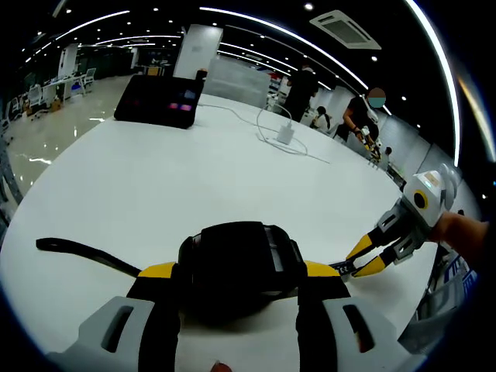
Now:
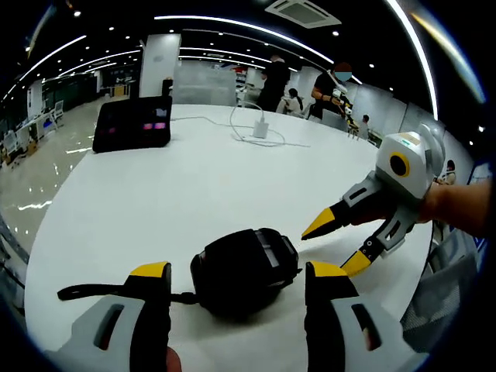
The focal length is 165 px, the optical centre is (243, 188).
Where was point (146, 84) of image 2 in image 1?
[181, 70]
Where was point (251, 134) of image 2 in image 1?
[275, 137]
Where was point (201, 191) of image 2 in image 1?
[213, 179]
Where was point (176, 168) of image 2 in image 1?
[192, 151]
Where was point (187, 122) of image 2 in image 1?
[213, 111]
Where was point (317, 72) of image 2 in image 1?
[350, 95]
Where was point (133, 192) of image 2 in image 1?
[143, 164]
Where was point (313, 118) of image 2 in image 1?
[338, 139]
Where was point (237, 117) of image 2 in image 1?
[264, 118]
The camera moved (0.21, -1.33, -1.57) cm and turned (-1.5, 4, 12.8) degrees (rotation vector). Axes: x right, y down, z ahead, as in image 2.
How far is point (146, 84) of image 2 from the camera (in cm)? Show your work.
In image 1: (181, 70)
Lens distortion: too large to triangulate
Depth by eye: about 331.5 cm
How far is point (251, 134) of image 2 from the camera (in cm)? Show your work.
In image 1: (275, 137)
Lens distortion: small
Without the rotation = (275, 137) rotated by (1.5, -4, -12.8) degrees = (251, 128)
Shift in y = 128 - 134 = -6 px, too small to triangulate
Depth by eye: about 55.7 cm
